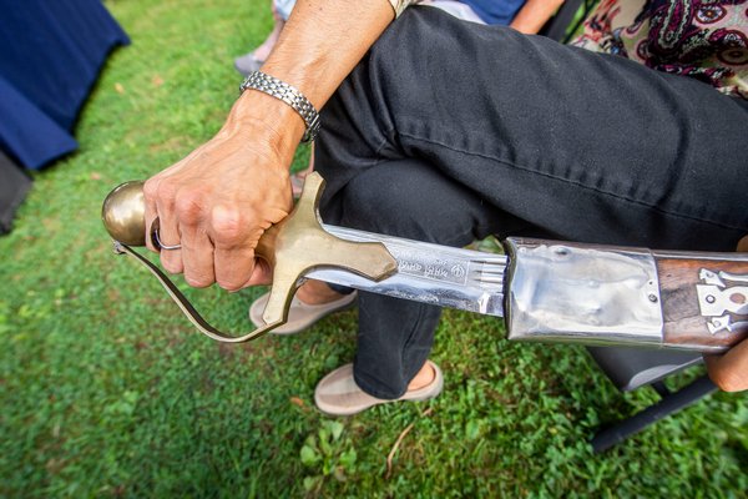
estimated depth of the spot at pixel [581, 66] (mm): 386
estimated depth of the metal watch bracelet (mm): 370
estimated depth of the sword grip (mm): 346
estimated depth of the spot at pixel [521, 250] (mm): 325
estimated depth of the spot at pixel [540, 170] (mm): 381
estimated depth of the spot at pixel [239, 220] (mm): 329
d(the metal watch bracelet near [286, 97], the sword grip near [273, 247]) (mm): 118
